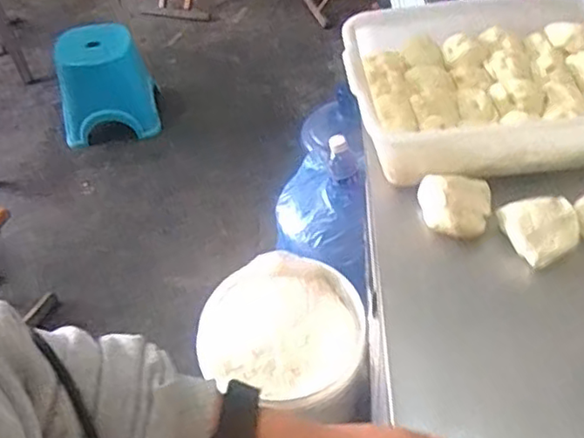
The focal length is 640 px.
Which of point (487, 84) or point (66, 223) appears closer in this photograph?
point (487, 84)

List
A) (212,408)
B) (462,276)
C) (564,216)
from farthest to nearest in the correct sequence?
(462,276), (564,216), (212,408)

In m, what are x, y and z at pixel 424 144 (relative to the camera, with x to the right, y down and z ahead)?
(0.140, -0.079, 0.676)

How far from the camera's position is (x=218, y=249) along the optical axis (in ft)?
5.890

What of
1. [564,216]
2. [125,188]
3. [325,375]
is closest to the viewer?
[564,216]

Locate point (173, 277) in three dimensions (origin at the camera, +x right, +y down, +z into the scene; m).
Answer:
(-0.333, 0.165, 1.824)

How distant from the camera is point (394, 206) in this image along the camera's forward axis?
0.761m

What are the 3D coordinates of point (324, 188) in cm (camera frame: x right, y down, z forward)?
(6.6, -6.1, 129.3)

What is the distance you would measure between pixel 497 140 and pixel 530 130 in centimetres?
3.6

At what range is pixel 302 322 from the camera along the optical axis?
3.736ft

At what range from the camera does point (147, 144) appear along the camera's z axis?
2093 mm

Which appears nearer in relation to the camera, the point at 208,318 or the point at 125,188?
the point at 208,318

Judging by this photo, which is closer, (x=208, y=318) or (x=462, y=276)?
(x=462, y=276)

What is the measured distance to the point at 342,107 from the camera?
5.079 ft

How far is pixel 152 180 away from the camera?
202.5cm

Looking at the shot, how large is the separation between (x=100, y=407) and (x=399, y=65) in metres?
0.610

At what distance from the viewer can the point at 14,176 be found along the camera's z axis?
216.9 cm

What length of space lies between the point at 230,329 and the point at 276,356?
0.098m

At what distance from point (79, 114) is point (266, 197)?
0.712 metres

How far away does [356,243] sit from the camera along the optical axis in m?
1.253

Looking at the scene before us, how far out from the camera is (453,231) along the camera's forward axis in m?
0.673

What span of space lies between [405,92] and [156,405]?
21.36 inches

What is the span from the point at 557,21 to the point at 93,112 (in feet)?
5.141
